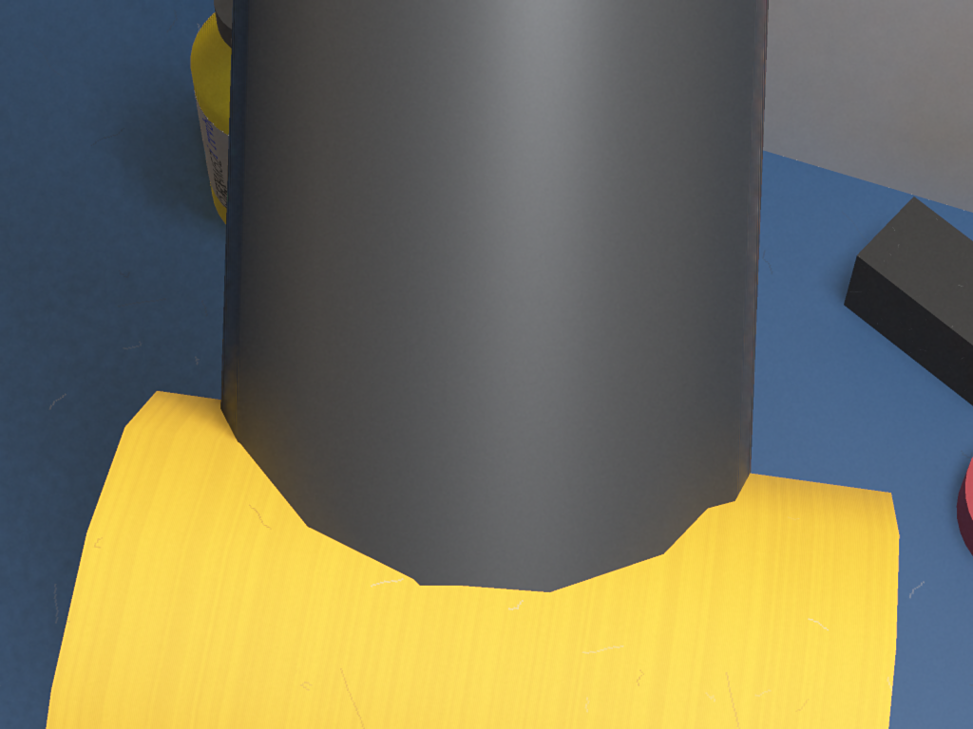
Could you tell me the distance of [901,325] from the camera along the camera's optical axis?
98.8cm

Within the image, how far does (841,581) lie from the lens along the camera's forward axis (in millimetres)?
390

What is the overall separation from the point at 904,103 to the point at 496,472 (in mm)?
619

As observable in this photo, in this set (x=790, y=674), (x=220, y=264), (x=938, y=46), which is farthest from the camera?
(x=220, y=264)

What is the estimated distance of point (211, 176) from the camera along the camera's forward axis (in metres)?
1.000

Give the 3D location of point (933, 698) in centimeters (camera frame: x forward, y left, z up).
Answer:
(94.8, -14.7, -11.0)

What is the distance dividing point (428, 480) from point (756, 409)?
617 mm

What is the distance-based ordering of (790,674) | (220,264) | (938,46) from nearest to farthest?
(790,674) < (938,46) < (220,264)

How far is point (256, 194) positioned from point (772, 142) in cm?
64.5

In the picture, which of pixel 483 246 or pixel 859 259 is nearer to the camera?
pixel 483 246

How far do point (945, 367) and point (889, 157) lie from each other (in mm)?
79

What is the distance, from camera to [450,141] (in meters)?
0.381

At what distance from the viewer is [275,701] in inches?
14.83

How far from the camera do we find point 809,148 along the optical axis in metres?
1.024

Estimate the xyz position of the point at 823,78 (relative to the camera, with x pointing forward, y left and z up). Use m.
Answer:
(0.980, -0.114, 0.097)

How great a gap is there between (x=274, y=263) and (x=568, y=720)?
0.247 feet

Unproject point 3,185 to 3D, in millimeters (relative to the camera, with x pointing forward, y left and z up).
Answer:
(1028, 172, 64)

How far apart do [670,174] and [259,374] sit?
0.208ft

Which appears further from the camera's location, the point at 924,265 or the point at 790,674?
the point at 924,265

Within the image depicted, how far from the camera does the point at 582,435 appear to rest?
0.385 metres

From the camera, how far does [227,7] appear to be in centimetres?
91.4

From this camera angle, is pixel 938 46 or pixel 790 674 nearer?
pixel 790 674

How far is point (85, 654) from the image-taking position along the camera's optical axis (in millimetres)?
379
